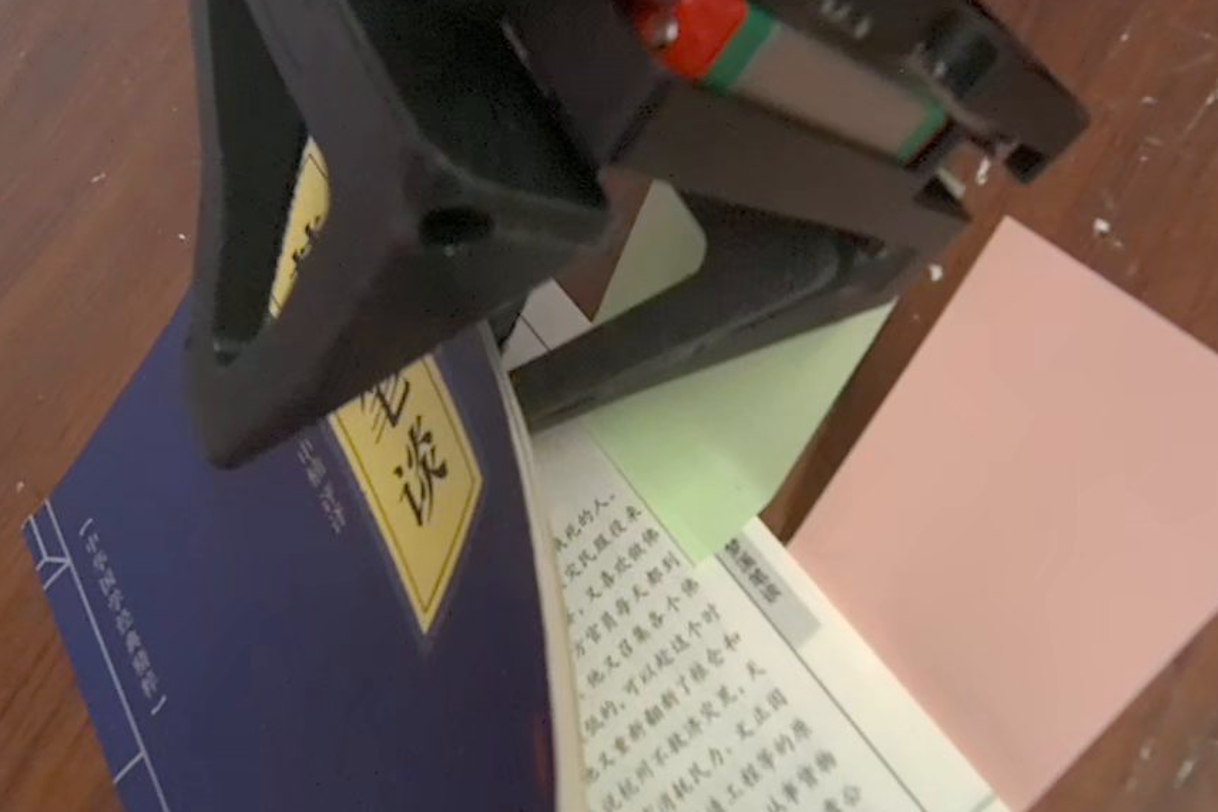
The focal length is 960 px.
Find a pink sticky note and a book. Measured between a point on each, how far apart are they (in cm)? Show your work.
Pink sticky note: pixel (1077, 476), depth ≈ 15.8 cm
Book: pixel (402, 601), depth ≈ 16.9 cm
Offset across the image ≈ 11.6 cm
Depth offset = 16.9 - 15.8 = 1.1 cm
Total distance = √(offset across the image² + depth offset²) = √(11.6² + 1.1²) = 11.7 cm
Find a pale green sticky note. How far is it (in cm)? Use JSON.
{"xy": [707, 440], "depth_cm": 18.1}
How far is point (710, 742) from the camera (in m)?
0.162
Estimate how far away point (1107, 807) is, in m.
0.142
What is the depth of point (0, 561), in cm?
22.7
